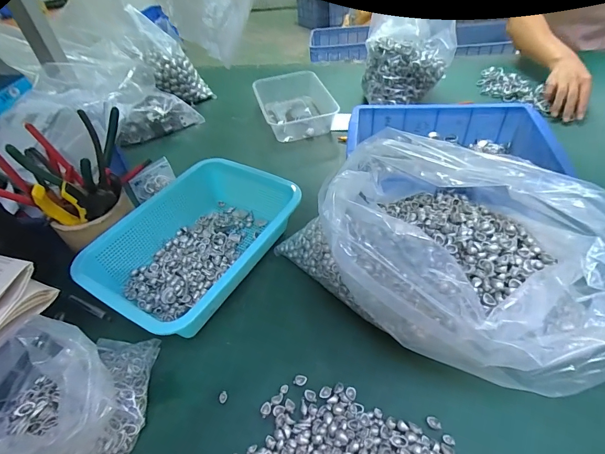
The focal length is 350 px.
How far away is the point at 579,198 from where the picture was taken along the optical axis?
30.9 cm

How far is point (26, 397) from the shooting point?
0.359 m

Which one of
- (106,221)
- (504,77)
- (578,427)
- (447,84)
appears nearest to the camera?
(578,427)

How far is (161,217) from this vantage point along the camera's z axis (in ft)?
1.698

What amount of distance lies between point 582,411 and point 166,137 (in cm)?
78.0

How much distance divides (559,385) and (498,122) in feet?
1.482

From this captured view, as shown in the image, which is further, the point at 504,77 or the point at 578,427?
the point at 504,77

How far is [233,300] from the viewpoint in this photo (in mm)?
458

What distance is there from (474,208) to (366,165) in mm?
141

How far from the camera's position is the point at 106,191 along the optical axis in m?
0.439

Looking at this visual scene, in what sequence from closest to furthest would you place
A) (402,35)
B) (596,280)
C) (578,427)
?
(596,280) → (578,427) → (402,35)

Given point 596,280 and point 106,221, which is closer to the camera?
point 596,280

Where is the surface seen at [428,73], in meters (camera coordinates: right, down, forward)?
(0.248, -0.304, 0.691)

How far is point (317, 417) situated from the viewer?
0.348 m

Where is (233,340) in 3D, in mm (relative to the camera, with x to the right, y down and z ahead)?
(-82, 135, 417)

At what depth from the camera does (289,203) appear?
1.565ft

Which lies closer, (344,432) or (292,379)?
(344,432)

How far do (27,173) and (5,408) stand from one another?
0.821 ft

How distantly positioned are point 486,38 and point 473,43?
3.3 centimetres

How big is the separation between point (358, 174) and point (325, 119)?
1.364 ft

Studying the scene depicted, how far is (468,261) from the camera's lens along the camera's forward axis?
0.333m

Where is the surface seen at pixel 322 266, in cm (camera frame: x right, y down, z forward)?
(2.5, 4.8, 42.9)

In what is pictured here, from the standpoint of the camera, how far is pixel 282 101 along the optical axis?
0.806m
